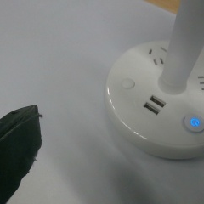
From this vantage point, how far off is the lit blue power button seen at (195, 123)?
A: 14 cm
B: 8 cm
A

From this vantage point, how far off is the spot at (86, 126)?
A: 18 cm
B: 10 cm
A

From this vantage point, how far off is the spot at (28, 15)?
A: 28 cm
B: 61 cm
A

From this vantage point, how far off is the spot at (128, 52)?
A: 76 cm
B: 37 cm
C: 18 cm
C

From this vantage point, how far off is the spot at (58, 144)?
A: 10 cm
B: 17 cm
B

